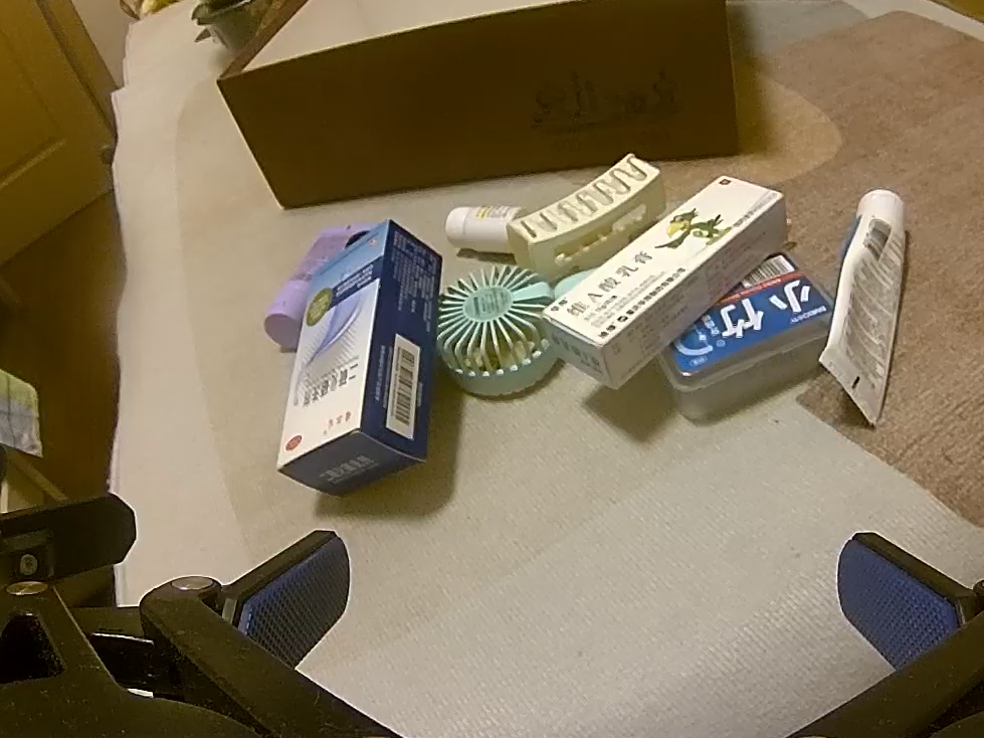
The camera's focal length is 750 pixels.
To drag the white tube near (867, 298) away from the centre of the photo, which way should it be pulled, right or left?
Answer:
right
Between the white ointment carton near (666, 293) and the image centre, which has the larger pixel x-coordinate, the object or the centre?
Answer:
the object
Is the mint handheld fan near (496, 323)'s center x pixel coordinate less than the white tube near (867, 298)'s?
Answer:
yes
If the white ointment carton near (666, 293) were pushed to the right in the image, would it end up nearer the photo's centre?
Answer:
no
